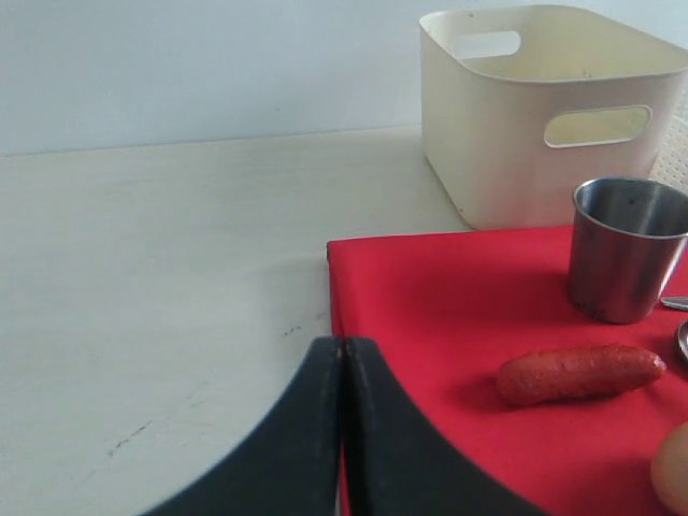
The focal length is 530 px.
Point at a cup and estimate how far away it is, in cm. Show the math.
Location: (624, 248)
Endpoints: (623, 323), (633, 178)
Size in pixels = √((633 - 623)² + (323 - 178)²) = 145 px
Actual size ≈ 10.3 cm
Distance from the camera = focal length × actual size / size in pixels = 530 × 10.3 / 145 = 37.6 cm
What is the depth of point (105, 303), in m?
0.42
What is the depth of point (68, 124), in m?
0.65
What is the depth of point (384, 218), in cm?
52.0
